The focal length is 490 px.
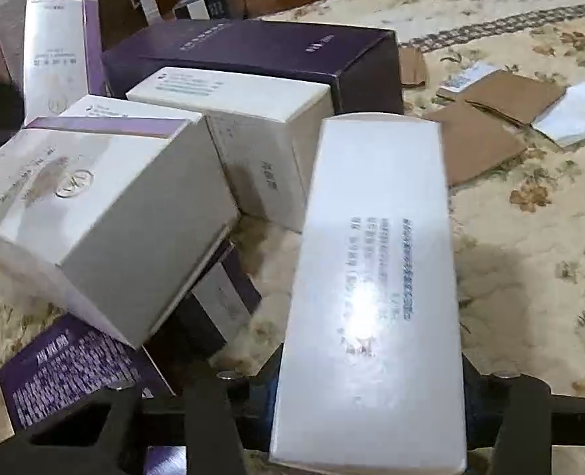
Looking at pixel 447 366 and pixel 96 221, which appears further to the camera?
pixel 96 221

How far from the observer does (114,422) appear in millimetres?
77

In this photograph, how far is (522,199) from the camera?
0.21m

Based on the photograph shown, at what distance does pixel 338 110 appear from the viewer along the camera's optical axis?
205 millimetres

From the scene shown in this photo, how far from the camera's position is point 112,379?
147 mm

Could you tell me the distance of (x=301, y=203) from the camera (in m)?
0.21

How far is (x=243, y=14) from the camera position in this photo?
0.42m

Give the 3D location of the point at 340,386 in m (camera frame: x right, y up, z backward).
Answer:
(0.009, -0.029, -0.092)

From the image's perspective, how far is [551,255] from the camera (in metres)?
0.18

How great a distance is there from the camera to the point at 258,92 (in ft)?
0.67

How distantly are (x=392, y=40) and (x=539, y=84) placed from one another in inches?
4.16

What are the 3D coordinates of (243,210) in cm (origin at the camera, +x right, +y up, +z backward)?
(-2.3, 1.2, -23.6)

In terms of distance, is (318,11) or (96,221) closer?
(96,221)

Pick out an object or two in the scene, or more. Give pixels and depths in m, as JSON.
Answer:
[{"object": "long white box", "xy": [373, 296], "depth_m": 0.106}]

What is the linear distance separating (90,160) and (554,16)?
358 millimetres

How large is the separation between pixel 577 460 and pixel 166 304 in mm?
137

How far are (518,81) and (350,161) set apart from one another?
0.19 metres

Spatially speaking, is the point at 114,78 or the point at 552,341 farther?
the point at 114,78
